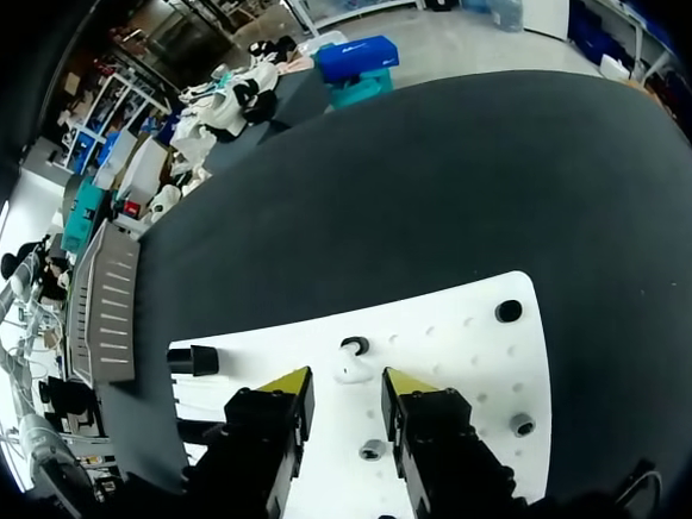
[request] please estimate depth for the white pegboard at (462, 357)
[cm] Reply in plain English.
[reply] Somewhere near 10.9 centimeters.
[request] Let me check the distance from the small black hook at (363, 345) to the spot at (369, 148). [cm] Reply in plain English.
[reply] Estimated: 13.9 centimeters.
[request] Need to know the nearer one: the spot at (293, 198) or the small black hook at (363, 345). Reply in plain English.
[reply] That's the small black hook at (363, 345).
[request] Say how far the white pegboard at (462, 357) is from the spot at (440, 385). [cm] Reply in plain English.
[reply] That's roughly 1.8 centimeters.
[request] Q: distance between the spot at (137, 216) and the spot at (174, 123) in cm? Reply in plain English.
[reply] About 181.0 centimeters.
